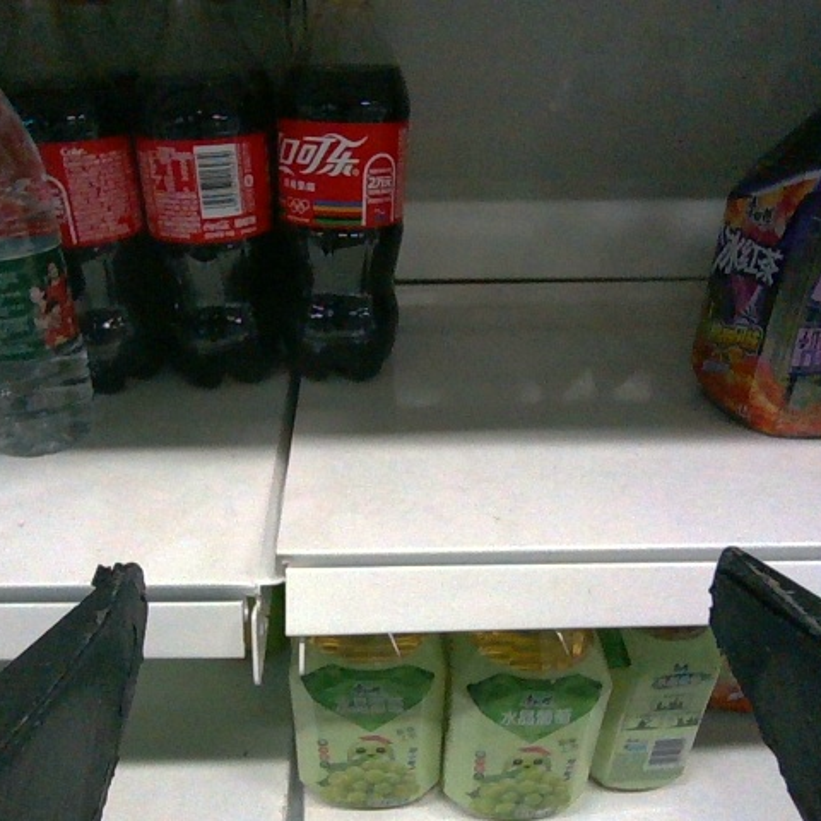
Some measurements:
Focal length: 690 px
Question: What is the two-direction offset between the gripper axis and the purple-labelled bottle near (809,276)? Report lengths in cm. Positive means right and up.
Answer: 21.7, -3.8

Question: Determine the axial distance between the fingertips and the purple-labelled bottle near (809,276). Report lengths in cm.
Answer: 26.7

